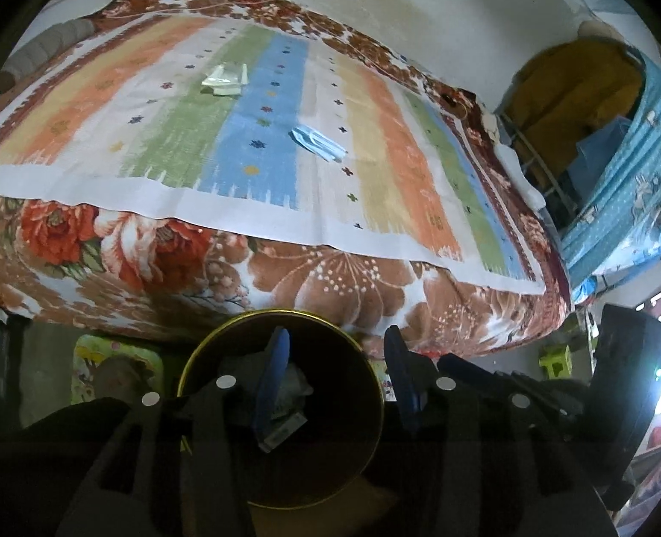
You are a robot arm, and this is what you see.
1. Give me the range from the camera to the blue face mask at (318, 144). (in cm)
About 36.6 cm.
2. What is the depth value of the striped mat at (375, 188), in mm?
About 394 mm.
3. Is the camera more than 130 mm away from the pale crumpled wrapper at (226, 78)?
Yes.
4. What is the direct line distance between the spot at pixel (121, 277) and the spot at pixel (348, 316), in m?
About 0.265 m.
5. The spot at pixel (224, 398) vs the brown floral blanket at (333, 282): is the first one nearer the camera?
Yes.
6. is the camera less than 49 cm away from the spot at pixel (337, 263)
Yes.
